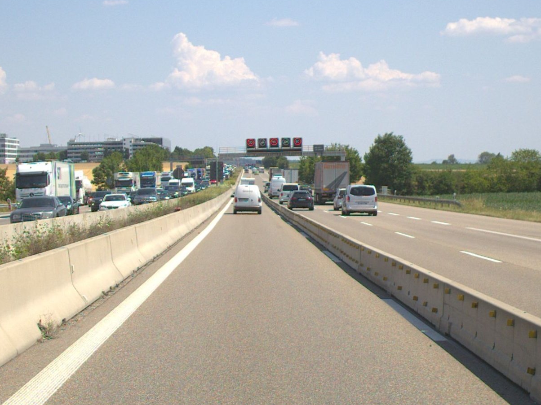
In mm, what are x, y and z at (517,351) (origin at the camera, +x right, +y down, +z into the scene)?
(2060, 1234, 12843)

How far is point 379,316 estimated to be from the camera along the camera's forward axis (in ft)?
62.6

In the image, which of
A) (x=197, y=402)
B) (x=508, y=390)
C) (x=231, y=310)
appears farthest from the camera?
(x=231, y=310)

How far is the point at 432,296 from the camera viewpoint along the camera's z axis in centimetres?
1934

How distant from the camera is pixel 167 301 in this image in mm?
21768

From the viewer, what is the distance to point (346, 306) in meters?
20.8

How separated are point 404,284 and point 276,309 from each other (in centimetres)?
307

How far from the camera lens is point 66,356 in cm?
1446

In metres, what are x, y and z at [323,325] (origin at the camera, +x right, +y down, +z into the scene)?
(0.62, 1.43, 17.95)

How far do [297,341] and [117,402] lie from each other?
483 cm

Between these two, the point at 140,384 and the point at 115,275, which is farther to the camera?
the point at 115,275

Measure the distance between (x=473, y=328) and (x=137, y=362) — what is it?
140 inches

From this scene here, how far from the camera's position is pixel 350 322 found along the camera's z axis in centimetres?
1833

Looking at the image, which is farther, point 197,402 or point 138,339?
point 138,339

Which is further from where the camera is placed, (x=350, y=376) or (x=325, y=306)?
(x=325, y=306)

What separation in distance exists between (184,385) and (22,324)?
10.0 feet

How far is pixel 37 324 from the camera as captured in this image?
1563cm

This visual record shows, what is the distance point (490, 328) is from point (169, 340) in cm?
365

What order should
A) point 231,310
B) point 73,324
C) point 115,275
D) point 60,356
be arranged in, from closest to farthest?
point 60,356 → point 73,324 → point 231,310 → point 115,275

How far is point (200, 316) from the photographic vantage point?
752 inches

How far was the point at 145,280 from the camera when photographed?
26.3m

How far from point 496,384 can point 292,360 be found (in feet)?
7.62

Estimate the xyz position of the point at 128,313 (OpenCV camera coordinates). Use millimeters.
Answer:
(-1816, 1410, 19663)
